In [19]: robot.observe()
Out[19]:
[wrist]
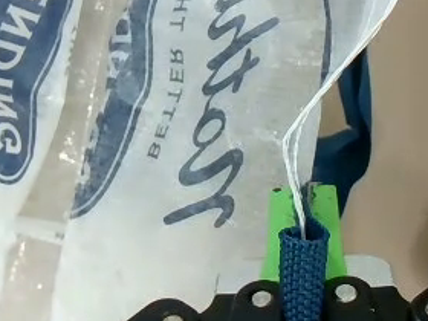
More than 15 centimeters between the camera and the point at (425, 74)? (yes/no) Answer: Yes.
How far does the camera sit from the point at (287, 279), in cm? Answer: 11.5 centimeters.
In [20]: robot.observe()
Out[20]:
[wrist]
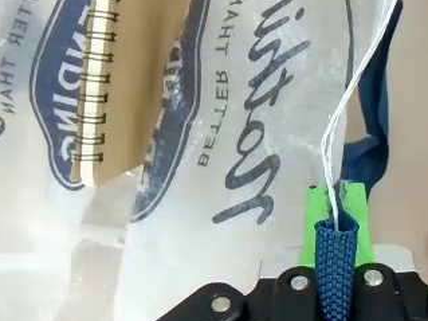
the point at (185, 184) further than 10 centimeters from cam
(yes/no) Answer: Yes.
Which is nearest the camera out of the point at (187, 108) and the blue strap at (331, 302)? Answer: The blue strap at (331, 302).
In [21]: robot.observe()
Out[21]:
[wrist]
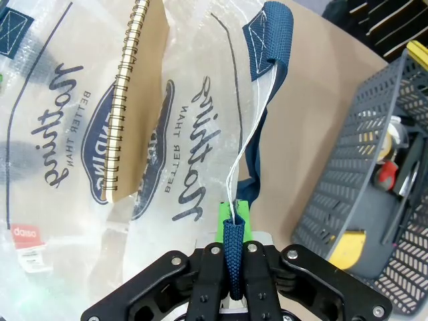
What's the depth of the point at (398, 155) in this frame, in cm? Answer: 31.9 centimeters.
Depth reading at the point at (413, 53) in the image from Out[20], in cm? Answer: 30.9 centimeters.
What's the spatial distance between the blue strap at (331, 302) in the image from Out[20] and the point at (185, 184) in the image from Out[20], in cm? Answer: 12.7 centimeters.
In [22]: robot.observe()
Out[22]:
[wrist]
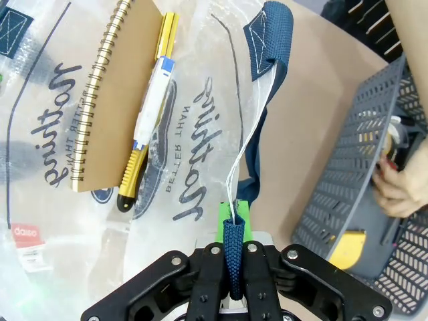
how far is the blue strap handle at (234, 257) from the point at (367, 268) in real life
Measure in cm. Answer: 39.7 centimeters.
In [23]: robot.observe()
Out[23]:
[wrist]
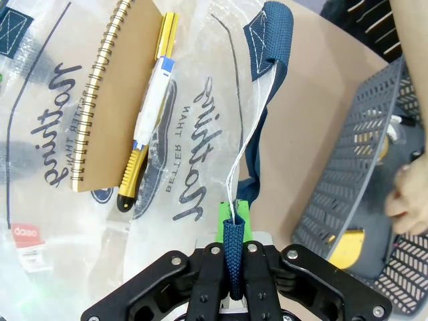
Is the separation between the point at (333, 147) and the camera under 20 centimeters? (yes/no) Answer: No.
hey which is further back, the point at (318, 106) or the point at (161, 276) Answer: The point at (318, 106).
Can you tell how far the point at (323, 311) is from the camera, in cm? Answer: 7.9 centimeters.
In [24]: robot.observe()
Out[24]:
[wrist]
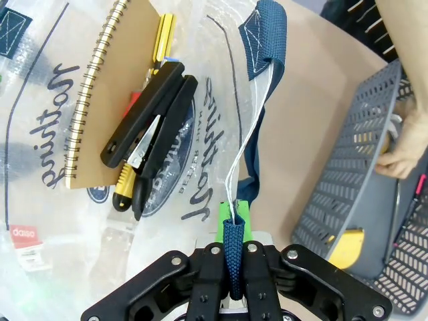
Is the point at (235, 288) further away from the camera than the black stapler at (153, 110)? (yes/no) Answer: No.
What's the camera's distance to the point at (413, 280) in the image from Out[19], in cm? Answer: 33.4 centimeters.
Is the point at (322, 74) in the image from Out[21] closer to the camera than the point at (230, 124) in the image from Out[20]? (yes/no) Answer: No.
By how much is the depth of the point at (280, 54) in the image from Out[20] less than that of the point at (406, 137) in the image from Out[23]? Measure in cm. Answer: 14.2 centimeters.
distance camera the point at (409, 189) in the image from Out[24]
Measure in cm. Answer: 35.6 centimeters.
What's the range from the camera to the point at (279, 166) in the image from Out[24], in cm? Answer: 34.5 centimeters.
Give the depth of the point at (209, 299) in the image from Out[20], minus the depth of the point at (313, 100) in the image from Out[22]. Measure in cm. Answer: -24.8 centimeters.
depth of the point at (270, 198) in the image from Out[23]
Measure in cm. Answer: 33.4 centimeters.
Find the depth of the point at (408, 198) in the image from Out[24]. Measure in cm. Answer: 35.4 centimeters.
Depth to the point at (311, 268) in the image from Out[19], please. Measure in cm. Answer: 11.5 centimeters.
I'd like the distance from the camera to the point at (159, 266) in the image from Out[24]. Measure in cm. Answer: 9.3 centimeters.
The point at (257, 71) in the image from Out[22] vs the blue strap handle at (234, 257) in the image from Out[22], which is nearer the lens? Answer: The blue strap handle at (234, 257) in the image from Out[22].
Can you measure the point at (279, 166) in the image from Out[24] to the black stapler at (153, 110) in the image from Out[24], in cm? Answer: 20.3 centimeters.
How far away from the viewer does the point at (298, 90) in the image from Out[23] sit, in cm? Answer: 33.4 centimeters.
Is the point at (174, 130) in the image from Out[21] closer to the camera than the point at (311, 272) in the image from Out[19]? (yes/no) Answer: No.
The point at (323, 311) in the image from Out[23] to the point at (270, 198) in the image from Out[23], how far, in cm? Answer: 25.8 centimeters.
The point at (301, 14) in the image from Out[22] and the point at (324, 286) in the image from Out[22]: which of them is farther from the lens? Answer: The point at (301, 14) in the image from Out[22].
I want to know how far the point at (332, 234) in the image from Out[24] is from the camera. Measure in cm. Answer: 22.4 centimeters.
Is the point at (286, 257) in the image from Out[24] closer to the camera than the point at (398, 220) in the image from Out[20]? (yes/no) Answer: Yes.
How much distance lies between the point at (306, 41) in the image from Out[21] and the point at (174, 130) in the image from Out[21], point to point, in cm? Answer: 27.5 centimeters.
